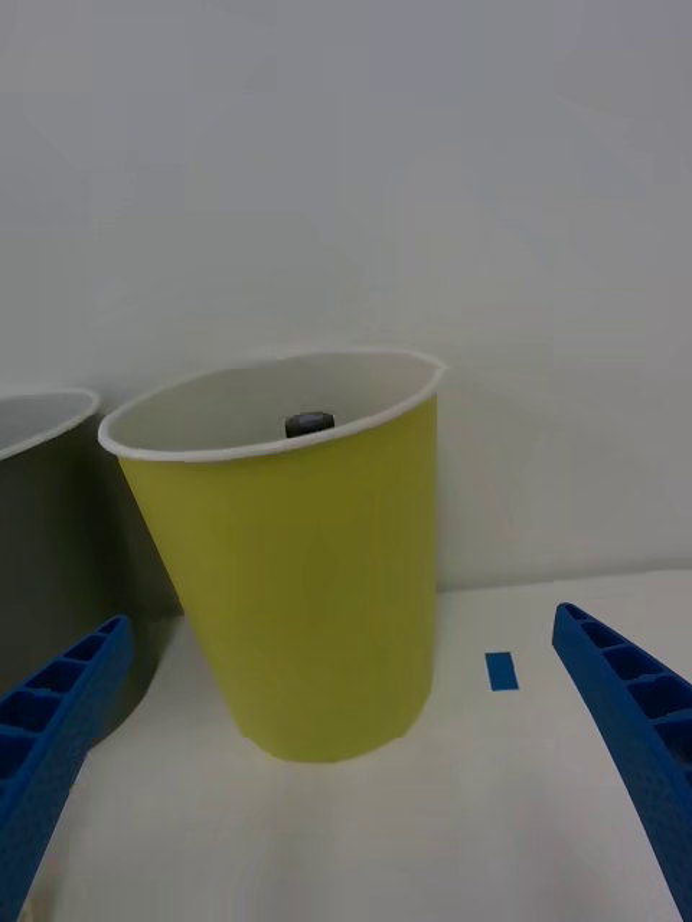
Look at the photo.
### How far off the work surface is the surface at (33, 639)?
4.1 inches.

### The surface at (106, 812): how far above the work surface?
0.0 inches.

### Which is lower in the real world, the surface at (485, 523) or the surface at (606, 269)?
The surface at (485, 523).

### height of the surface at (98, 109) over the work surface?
16.2 inches.

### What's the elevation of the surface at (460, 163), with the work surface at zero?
13.4 inches.

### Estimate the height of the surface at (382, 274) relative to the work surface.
11.0 inches.

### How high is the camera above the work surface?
12.3 inches.

